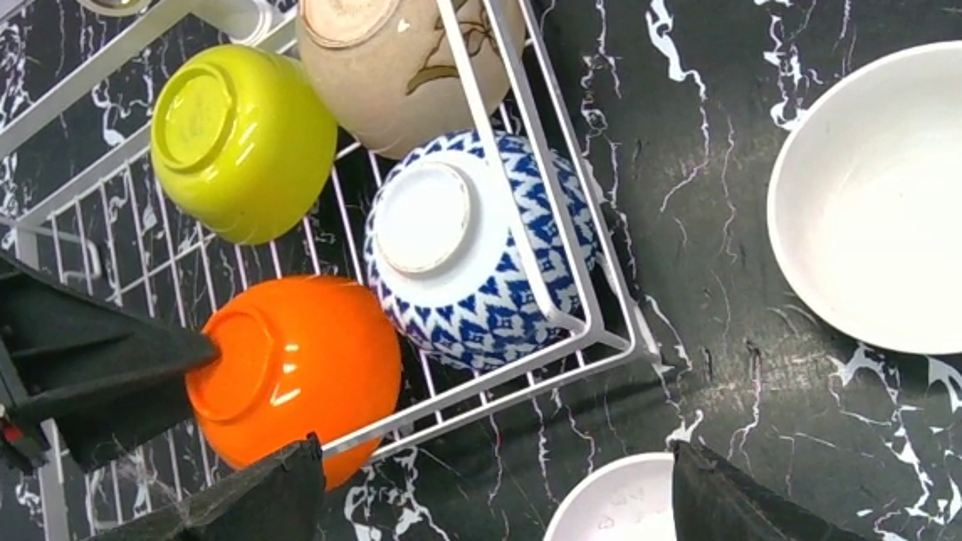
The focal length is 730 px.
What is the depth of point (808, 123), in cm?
28.2
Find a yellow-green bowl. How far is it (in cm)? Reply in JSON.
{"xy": [244, 126], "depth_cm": 37.2}
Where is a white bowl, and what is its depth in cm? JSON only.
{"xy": [951, 190], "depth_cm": 30.1}
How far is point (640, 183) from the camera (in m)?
0.375
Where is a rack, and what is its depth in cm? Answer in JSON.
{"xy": [126, 286], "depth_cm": 53.6}
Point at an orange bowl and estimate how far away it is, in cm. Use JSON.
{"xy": [299, 378], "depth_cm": 33.7}
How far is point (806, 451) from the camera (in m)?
0.327
